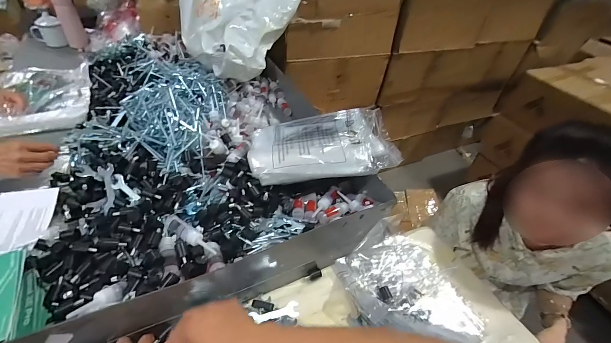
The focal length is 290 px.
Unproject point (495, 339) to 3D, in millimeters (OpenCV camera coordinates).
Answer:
(354, 313, 542)

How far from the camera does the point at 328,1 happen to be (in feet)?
3.568

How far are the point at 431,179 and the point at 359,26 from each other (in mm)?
1008

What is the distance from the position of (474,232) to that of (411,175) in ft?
4.167

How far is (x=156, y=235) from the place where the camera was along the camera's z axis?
478 mm

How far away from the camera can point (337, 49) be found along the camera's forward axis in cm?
121.8

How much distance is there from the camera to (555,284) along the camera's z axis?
78.0 centimetres

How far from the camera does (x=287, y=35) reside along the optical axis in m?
1.091

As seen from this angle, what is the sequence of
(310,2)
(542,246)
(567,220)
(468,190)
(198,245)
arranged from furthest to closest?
(310,2) > (468,190) > (542,246) > (567,220) > (198,245)

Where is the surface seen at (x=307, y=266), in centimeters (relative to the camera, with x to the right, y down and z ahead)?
(0.4, 19.5, 60.2)

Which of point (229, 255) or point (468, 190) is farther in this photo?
point (468, 190)

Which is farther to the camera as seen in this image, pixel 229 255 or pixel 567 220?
pixel 567 220

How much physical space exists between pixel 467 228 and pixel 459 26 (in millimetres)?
1308

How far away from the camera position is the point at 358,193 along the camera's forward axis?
671 millimetres

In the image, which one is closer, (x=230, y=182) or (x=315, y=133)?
(x=230, y=182)

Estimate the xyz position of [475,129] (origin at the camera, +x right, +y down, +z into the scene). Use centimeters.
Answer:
(120.6, -30.1, 206.9)

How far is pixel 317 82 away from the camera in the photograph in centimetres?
124.1

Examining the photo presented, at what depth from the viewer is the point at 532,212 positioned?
610mm

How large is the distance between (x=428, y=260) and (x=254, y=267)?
378 mm

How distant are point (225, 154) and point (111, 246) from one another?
0.279m

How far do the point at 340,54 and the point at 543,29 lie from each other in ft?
4.257

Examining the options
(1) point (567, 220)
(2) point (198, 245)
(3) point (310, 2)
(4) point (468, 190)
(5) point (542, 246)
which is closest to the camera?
(2) point (198, 245)

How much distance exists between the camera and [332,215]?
25.05 inches
